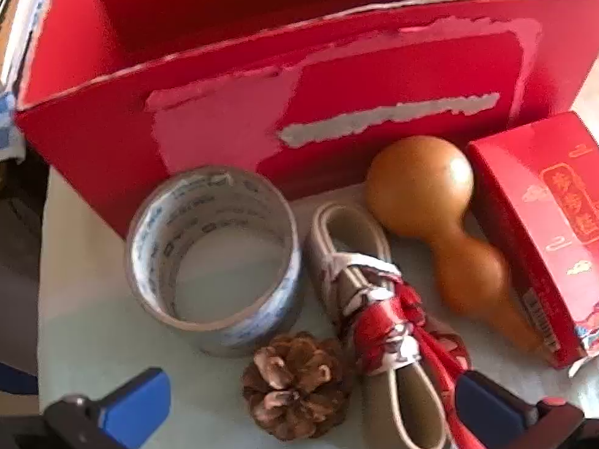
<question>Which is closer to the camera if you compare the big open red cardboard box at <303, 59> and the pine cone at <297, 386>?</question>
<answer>The big open red cardboard box</answer>
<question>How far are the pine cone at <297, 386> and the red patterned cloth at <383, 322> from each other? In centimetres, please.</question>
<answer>4.8 centimetres</answer>
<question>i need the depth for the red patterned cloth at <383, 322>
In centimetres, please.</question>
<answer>20.1 centimetres</answer>
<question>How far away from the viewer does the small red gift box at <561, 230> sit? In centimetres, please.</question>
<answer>20.9 centimetres</answer>
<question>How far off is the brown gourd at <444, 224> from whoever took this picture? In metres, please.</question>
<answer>0.224 metres</answer>
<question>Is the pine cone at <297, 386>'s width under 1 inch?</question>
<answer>No</answer>
